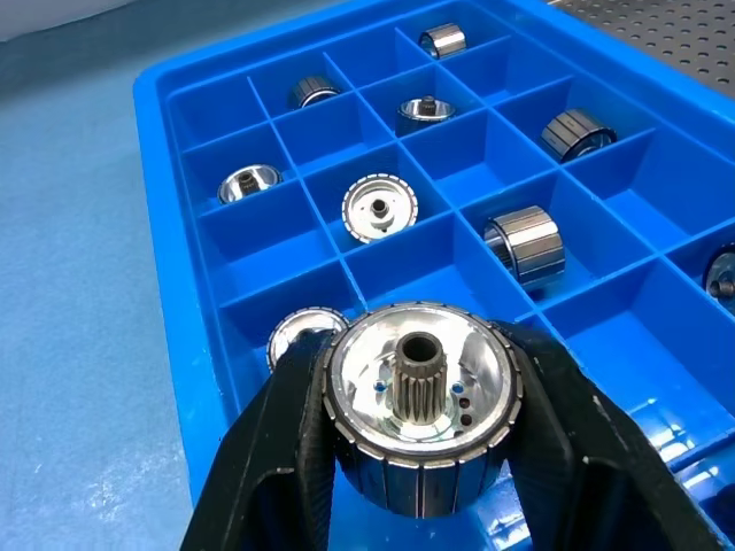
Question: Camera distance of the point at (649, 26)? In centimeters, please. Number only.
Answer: 31.7

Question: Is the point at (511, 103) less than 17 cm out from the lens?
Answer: No

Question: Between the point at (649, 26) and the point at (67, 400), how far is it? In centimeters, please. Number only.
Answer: 43.3

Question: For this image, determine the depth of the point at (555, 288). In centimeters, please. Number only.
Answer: 19.6

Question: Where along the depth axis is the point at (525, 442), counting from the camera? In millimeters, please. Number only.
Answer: 77

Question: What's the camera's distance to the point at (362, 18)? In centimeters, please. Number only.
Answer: 27.4

